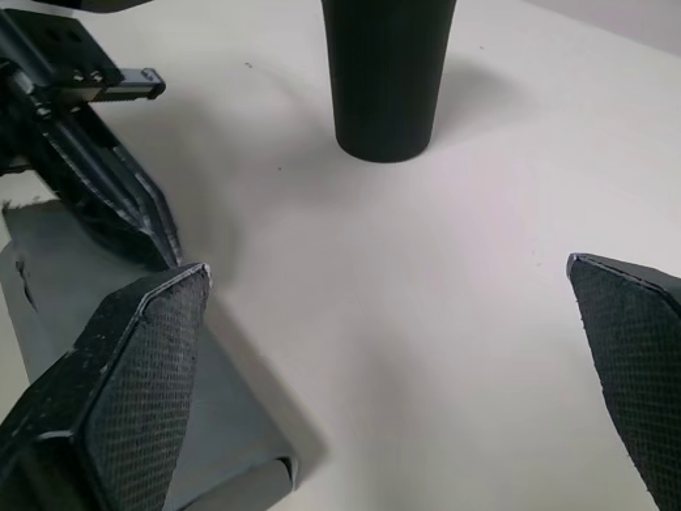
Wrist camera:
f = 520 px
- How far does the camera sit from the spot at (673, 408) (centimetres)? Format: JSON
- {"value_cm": 7.0}
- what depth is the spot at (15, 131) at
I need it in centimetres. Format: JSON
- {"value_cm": 18.9}
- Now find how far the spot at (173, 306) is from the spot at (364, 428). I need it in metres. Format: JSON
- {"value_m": 0.121}
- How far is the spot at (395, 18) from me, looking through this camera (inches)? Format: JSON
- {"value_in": 9.3}
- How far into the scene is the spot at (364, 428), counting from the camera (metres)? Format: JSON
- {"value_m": 0.185}
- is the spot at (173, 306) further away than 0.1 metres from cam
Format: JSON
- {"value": false}
